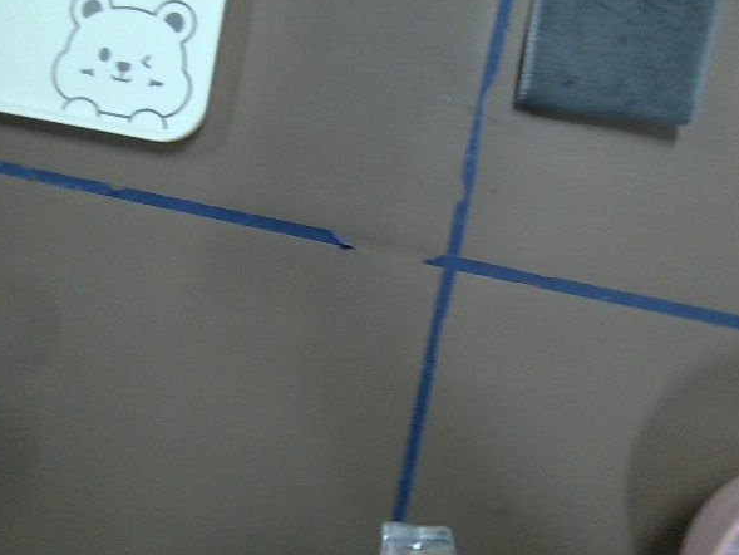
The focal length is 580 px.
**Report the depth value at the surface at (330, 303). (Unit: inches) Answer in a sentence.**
The surface at (330, 303) has a depth from the camera of 17.1 inches.

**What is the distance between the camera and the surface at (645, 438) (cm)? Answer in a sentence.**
The camera sees the surface at (645, 438) at a depth of 41.3 centimeters.

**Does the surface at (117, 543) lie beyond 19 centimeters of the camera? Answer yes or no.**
yes

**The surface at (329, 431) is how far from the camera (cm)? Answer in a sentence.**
The z-distance from the camera to the surface at (329, 431) is 43.4 centimeters.

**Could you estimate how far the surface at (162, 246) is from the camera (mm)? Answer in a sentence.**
The z-distance from the camera to the surface at (162, 246) is 447 millimeters.

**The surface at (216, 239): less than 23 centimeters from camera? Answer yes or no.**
no

